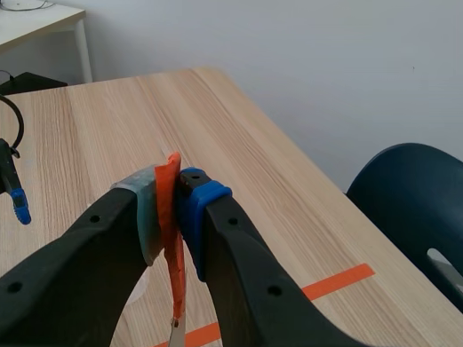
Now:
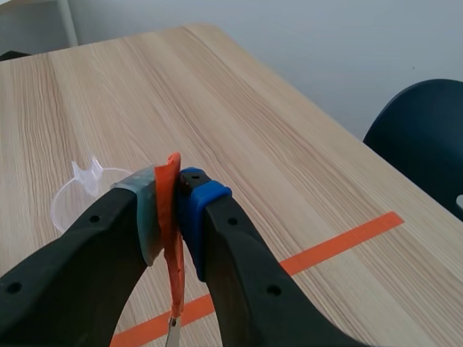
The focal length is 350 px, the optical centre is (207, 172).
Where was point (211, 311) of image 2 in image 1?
[200, 345]
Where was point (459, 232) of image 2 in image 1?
[421, 286]
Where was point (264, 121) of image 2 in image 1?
[259, 169]
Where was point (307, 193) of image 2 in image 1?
[292, 241]
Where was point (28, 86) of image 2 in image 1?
[47, 120]
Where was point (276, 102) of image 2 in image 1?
[271, 151]
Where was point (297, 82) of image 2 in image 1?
[294, 124]
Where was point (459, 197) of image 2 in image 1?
[429, 250]
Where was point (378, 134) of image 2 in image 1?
[359, 189]
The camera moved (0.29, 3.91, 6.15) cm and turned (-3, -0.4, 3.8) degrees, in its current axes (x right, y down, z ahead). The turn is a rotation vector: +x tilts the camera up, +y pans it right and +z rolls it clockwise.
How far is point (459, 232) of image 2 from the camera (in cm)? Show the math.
In image 1: (421, 286)
Lens distortion: small
With the camera's turn undone = (421, 286) rotated by (3, 0.4, -3.8) degrees = (428, 252)
Disparity in x = 428 − 459 = -31 px
Pixels from centre = 428 − 207 = 221 px
Depth = (focal length × move right − pixels from centre × move ahead) / disparity = (350 × 0.29 − 221 × 6.15) / (-31) = (101.5 − 1359.15) / (-31) = -1257.65 / (-31) = 40.6 cm
